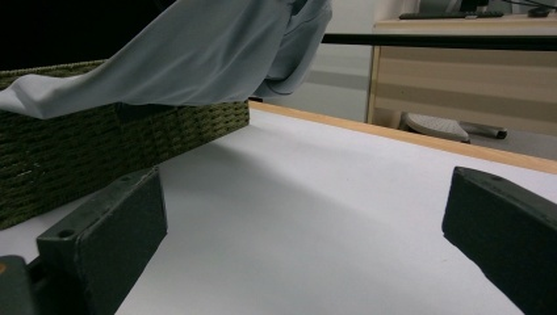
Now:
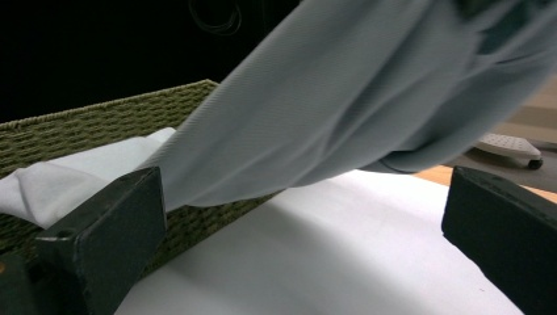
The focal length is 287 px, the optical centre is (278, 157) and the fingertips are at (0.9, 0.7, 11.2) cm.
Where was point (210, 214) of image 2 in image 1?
[162, 144]
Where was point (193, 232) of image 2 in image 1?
[148, 156]
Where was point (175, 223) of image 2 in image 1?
[133, 145]
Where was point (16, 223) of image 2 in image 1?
[13, 122]
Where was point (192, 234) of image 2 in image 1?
[147, 157]
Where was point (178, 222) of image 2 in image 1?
[135, 144]
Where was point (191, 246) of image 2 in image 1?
[147, 166]
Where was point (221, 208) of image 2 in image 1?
[171, 139]
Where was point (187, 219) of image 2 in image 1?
[143, 144]
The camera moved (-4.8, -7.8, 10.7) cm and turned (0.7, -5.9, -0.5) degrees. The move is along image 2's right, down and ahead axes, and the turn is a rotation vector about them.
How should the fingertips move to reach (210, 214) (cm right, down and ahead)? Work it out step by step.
Same point in image 1: (162, 144)
Lens distortion: small
With the camera's turn undone = (162, 144) rotated by (-0.7, 5.9, 0.5) degrees = (195, 147)
Disparity in y = 147 − 214 = -67 px
Pixels from centre = 147 − 157 = -10 px
Depth = (focal length × move down − pixels from centre × move ahead) / disparity = (287 × (-7.8) − (-10) × 10.7) / (-67) = (-2238.6 − (-107)) / (-67) = -2131.6 / (-67) = 31.8 cm
Right of the camera = (x − centre x) × depth / focal length = (210 − 278) × 31.8 / 287 = -7.5 cm
Down from the camera = (y − centre y) × depth / focal length = (214 − 157) × 31.8 / 287 = 6.3 cm
Offset = (right, down, depth) − fingertips = (-7.5, 6.3, 31.8) − (0.9, 0.7, 11.2) = (-8.4, 5.6, 20.6) cm
Between the fingers? no
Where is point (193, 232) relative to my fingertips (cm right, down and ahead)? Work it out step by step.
Same point in image 1: (148, 156)
Lens distortion: small
With the camera's turn undone = (148, 156) rotated by (-0.7, 5.9, 0.5) degrees = (182, 159)
Disparity in y = 159 − 232 = -73 px
Pixels from centre = 159 − 157 = 2 px
Depth = (focal length × move down − pixels from centre × move ahead) / disparity = (287 × (-7.8) − 2 × 10.7) / (-73) = (-2238.6 − 21.4) / (-73) = -2260 / (-73) = 31.0 cm
Right of the camera ≈ -9.2 cm
Down from the camera ≈ 8.3 cm
Offset = (right, down, depth) − fingertips = (-9.2, 8.3, 31.0) − (0.9, 0.7, 11.2) = (-10.1, 7.6, 19.8) cm
Between the fingers? no
